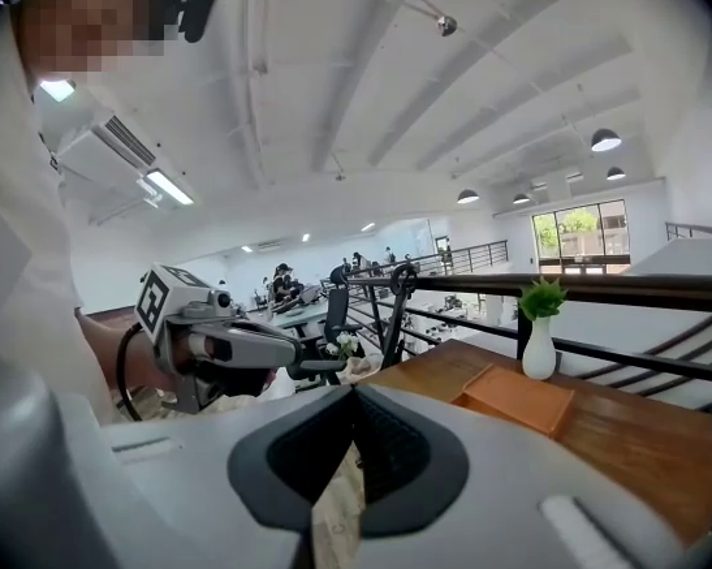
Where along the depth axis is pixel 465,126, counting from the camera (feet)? 11.0 ft
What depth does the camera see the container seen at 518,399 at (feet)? 1.1 ft
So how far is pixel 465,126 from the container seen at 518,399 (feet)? 17.1 ft
